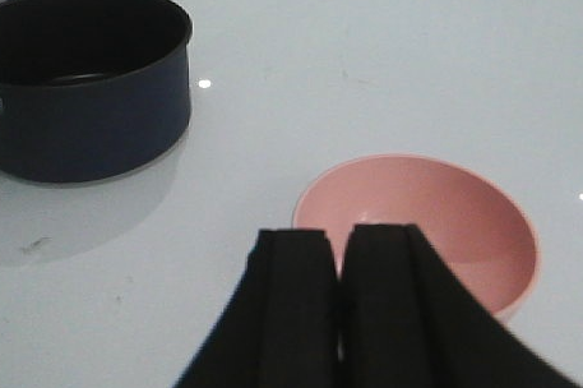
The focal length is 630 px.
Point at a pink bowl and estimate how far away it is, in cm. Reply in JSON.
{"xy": [479, 232], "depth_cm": 38.9}
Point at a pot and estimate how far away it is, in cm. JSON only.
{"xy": [70, 93], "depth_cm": 40.4}
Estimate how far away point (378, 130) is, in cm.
53.0
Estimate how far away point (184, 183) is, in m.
0.459
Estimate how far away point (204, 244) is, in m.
0.409
